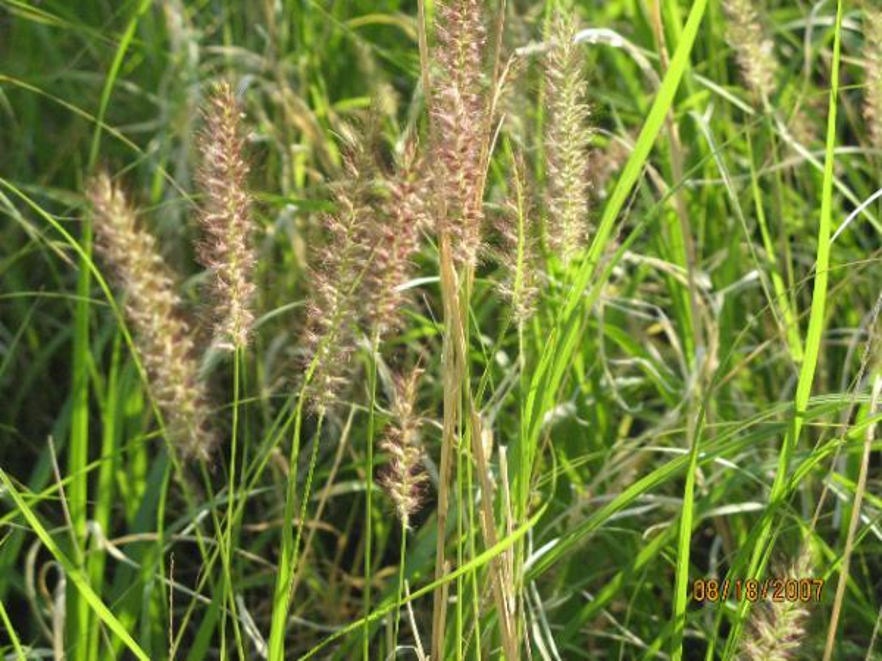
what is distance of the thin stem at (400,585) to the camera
63.9 cm
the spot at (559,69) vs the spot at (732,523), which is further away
the spot at (732,523)
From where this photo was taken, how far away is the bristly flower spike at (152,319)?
67.9 cm
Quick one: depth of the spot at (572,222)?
68.1 cm
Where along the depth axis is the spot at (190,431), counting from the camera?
69.4 cm
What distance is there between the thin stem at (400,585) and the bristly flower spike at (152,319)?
12.9 cm
